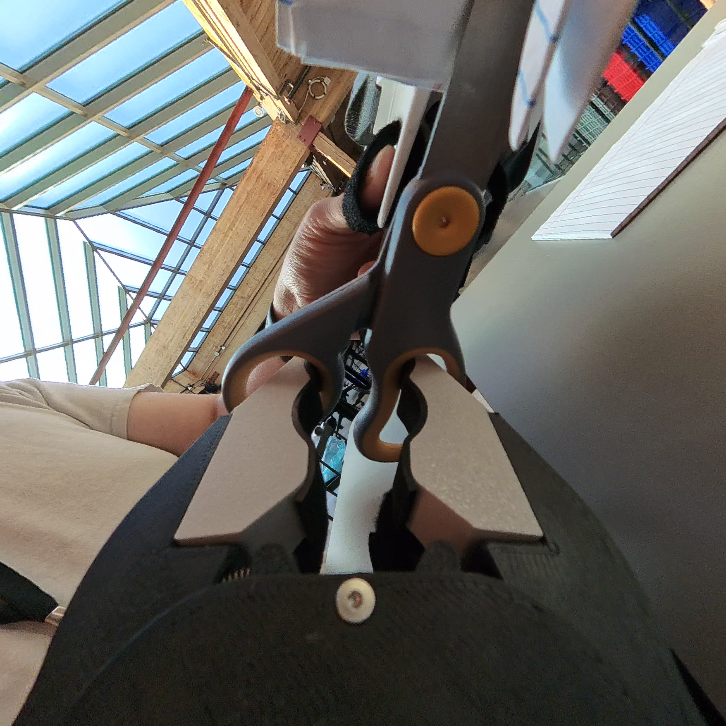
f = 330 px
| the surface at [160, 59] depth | 4048 millimetres |
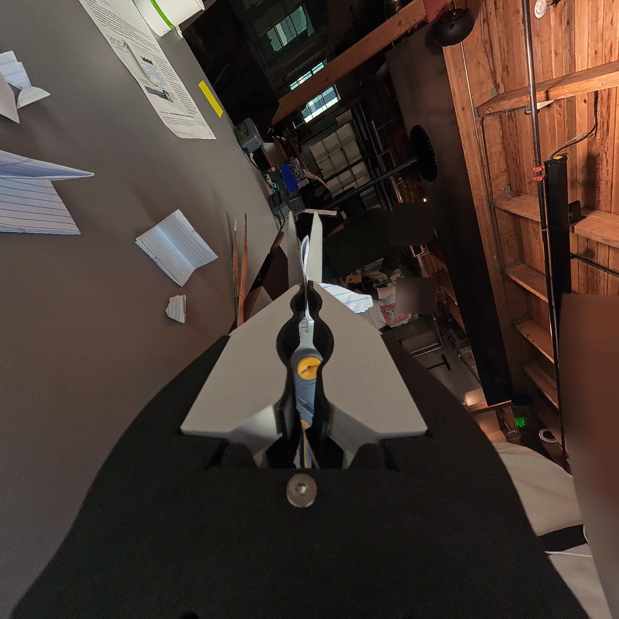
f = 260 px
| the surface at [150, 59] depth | 466 millimetres |
